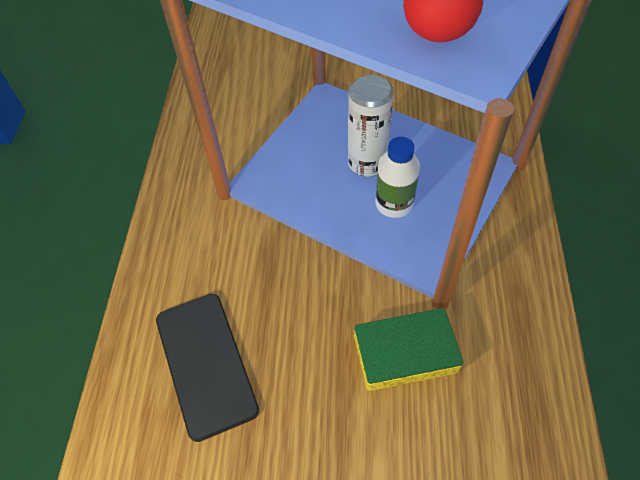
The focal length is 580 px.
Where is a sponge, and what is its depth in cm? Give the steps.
Pixel: (407, 349)
Edges: (359, 358), (455, 339)
Size in pixels = √((455 − 359)² + (358 − 339)²) = 98 px
Real size ≈ 10.6 cm
Distance = focal length × real size / size in pixels = 580 × 10.6 / 98 = 62.7 cm
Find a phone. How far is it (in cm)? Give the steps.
Pixel: (206, 368)
Edges: (172, 379), (239, 355)
Size in pixels = √((239 − 172)² + (379 − 355)²) = 71 px
Real size ≈ 7.6 cm
Distance = focal length × real size / size in pixels = 580 × 7.6 / 71 = 62.1 cm
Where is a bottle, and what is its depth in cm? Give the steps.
Pixel: (397, 178)
Edges: (377, 175), (417, 179)
Size in pixels = √((417 − 377)² + (179 − 175)²) = 40 px
Real size ≈ 4.7 cm
Distance = focal length × real size / size in pixels = 580 × 4.7 / 40 = 68.2 cm
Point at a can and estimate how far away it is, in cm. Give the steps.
Pixel: (368, 123)
Edges: (348, 126), (390, 126)
Size in pixels = 390 − 348 = 42 px
Real size ≈ 5.1 cm
Distance = focal length × real size / size in pixels = 580 × 5.1 / 42 = 70.4 cm
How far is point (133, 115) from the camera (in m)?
2.175
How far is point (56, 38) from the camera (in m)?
2.437
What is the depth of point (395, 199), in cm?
71.2
